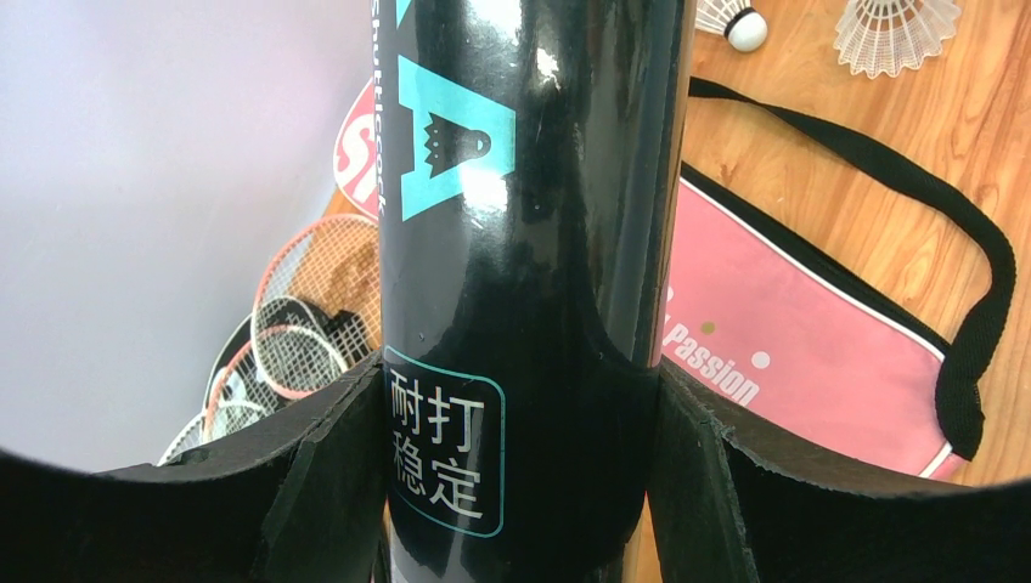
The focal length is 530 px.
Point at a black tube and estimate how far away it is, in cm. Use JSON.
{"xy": [531, 88], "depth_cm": 8.1}
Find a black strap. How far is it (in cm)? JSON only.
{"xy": [861, 151], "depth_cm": 32.7}
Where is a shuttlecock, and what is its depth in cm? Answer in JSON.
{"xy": [893, 30], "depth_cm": 33.0}
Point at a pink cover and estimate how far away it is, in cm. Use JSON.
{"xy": [771, 337], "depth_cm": 31.2}
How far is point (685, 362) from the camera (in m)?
0.335
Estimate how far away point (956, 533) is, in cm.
4.3
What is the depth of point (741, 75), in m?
0.401
